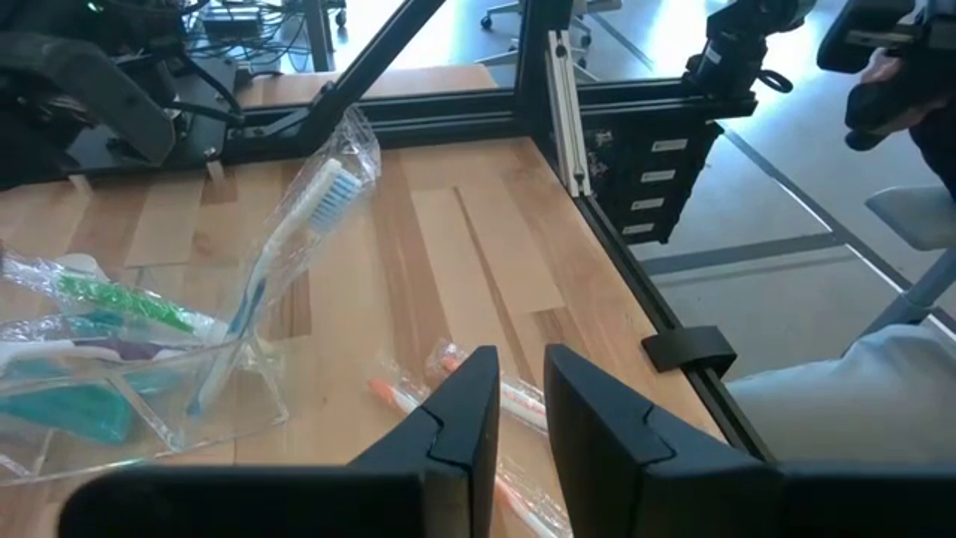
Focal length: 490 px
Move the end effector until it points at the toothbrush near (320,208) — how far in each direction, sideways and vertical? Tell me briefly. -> About 0.072 m left and 0.016 m up.
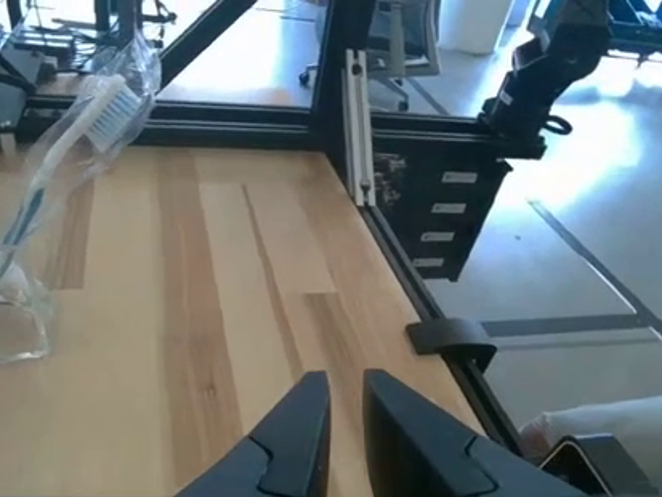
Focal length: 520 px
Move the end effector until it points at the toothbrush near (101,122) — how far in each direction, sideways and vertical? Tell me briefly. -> About 0.097 m left and 0.049 m up.
